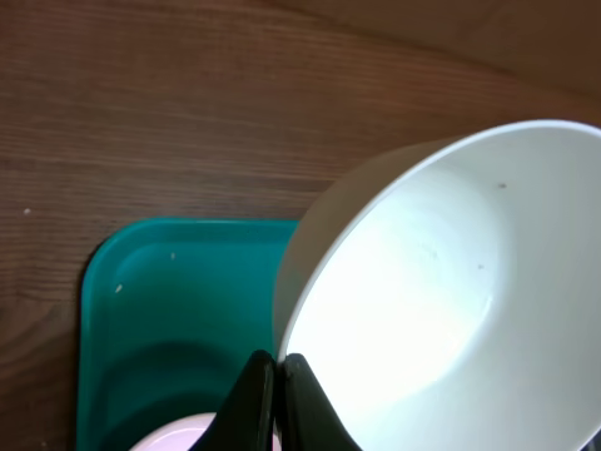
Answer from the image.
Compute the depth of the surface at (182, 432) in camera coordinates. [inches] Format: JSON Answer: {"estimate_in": 8.2}
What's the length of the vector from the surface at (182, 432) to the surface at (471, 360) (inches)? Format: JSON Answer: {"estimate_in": 5.8}
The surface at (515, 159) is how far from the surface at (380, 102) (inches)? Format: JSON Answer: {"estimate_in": 11.6}
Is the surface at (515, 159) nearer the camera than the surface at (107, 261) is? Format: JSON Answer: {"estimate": true}
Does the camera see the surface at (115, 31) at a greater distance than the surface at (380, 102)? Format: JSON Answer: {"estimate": false}
